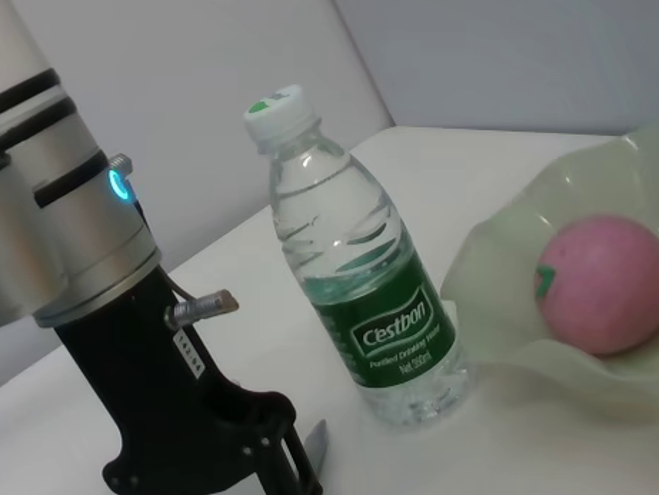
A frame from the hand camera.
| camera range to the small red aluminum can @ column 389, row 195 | small red aluminum can not visible |
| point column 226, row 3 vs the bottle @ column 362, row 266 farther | point column 226, row 3 |
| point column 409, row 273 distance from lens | 41.6 centimeters |
